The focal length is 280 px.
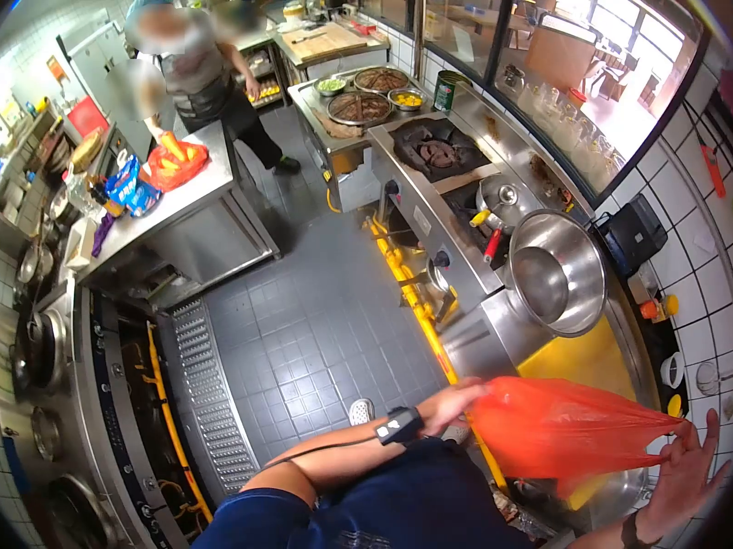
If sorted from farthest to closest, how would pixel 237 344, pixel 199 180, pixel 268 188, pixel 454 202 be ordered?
pixel 268 188 > pixel 237 344 > pixel 199 180 > pixel 454 202

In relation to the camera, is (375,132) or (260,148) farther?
(260,148)

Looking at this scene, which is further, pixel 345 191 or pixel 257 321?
pixel 257 321

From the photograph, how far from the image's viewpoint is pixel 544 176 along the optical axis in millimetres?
760

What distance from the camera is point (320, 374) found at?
1373 millimetres

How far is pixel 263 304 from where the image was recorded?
59.89 inches

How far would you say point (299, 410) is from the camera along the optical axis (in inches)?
50.96

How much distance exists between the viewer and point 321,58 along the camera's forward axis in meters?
1.21

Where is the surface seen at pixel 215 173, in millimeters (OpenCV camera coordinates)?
(-585, -394, 932)

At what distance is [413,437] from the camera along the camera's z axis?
0.38m

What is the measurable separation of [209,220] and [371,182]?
1425mm

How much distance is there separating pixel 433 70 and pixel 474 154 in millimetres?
648

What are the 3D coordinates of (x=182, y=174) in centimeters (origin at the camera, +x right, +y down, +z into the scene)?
(-75.0, -40.7, 91.9)

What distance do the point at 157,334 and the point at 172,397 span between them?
400 mm

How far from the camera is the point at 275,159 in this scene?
178.8cm

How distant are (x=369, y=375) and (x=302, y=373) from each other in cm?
34.7

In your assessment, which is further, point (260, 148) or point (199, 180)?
point (260, 148)

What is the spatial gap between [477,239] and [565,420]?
59.9 cm

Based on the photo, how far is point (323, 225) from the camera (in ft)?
5.73

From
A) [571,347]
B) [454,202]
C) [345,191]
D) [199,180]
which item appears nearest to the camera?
[571,347]

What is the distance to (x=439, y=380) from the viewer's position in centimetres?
134.5

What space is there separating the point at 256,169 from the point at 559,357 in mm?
2205

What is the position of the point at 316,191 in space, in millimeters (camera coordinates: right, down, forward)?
(-328, -547, 1790)
